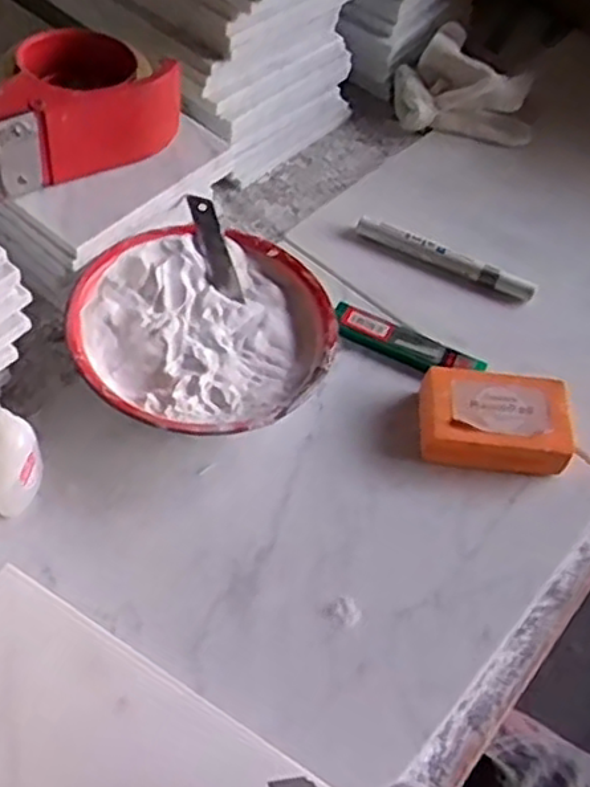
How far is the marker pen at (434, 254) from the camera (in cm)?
64.3
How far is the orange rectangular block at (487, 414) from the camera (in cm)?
53.9
